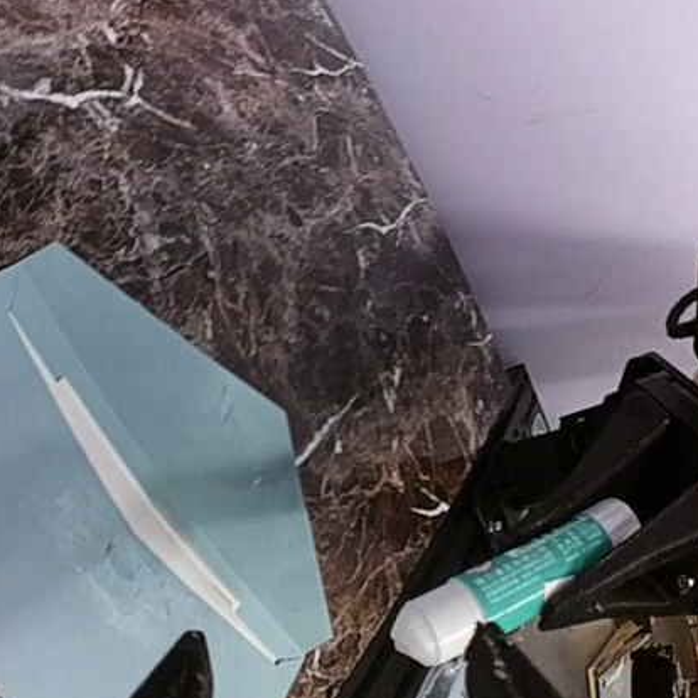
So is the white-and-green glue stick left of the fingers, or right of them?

Right.

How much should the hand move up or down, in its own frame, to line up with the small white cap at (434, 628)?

4.0 centimeters down.

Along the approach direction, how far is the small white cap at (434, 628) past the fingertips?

3.7 centimeters.

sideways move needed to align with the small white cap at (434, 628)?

2.6 centimeters to the right.

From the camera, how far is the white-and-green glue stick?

14.8 centimeters.

